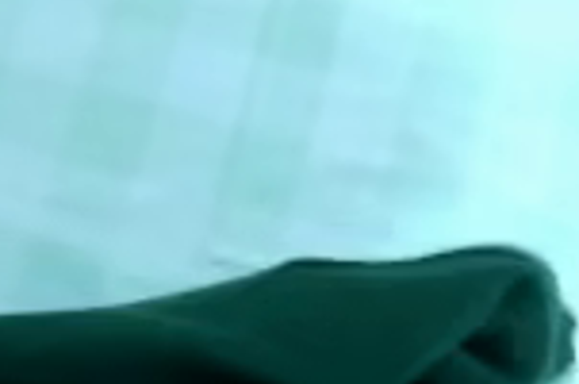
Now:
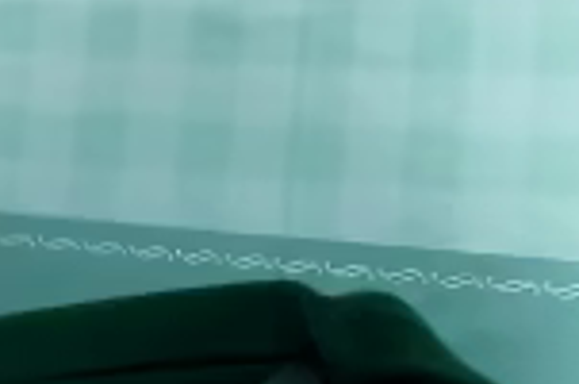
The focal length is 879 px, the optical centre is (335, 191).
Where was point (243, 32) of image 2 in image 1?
[76, 285]
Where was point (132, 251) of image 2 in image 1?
out of view
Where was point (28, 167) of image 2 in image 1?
out of view
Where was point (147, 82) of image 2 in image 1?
out of view
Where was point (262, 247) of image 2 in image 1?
out of view
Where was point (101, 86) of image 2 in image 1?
out of view
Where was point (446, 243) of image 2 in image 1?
out of view
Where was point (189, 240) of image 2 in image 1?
out of view
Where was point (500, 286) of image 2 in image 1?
out of view
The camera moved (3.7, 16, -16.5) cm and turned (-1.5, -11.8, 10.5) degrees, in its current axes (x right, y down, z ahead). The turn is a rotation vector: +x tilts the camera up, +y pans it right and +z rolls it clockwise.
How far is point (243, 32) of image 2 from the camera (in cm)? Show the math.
Match in image 1: (76, 285)
Lens distortion: small
Corrected for the turn = (76, 285) rotated by (1.5, 11.8, -10.5) degrees = (282, 287)
Shift in y = 287 - 32 = 255 px
Pixels from centre = 287 - 191 = 96 px
Depth = (focal length * move down - pixels from centre * move ahead) / shift = (879 * 16 - 96 * (-16.5)) / 255 = (14064 - (-1584)) / 255 = 15648 / 255 = 61.4 cm
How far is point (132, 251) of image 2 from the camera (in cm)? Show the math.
Match in image 1: out of view, so can't triangulate
Depth ~ 60.9 cm
